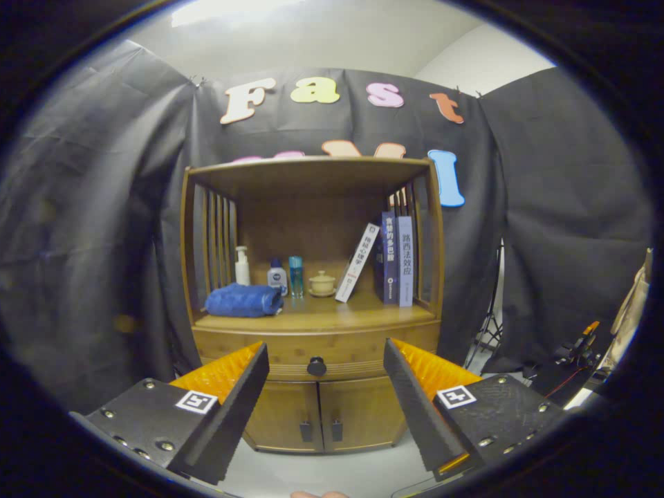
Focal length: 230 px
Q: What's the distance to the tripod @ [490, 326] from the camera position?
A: 105.9 cm
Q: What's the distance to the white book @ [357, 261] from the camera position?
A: 60.9 cm
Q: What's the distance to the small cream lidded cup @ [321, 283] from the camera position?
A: 66.8 cm
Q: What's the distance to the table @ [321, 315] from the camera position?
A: 50.5 cm
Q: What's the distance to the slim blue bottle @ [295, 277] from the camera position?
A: 68.7 cm
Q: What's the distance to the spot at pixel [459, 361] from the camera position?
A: 97.1 cm
